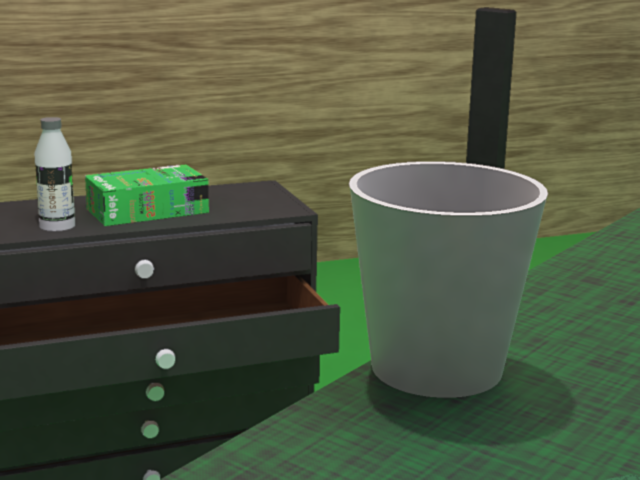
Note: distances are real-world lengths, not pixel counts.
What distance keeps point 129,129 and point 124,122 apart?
0.021 metres

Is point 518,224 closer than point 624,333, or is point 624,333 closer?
point 518,224

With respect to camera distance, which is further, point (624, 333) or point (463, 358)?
point (624, 333)

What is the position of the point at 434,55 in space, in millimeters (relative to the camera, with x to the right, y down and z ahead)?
(306, -493, 2809)

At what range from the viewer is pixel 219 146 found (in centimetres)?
267.2

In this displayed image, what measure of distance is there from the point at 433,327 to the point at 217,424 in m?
1.357

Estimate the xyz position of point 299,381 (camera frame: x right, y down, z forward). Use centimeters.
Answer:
(-3.4, 23.2, 172.3)

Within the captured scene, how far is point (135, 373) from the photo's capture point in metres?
1.524

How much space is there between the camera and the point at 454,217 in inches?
16.38

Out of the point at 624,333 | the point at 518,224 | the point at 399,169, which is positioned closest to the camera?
the point at 518,224

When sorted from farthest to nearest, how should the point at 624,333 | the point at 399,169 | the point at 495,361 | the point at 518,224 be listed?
the point at 624,333 > the point at 399,169 > the point at 495,361 > the point at 518,224

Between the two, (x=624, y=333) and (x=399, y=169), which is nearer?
(x=399, y=169)

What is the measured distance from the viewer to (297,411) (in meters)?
0.441

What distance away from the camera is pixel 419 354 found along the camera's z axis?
448mm

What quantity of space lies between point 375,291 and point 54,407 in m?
1.231

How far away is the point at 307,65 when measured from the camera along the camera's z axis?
8.825 feet

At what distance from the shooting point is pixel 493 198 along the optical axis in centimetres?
48.6

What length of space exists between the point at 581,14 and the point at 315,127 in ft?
2.732

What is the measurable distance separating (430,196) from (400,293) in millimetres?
73

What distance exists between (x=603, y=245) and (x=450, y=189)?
7.89 inches

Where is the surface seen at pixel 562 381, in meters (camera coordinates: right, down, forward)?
(0.109, 0.064, 0.472)

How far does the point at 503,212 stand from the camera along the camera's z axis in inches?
16.54

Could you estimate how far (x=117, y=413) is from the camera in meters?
1.623
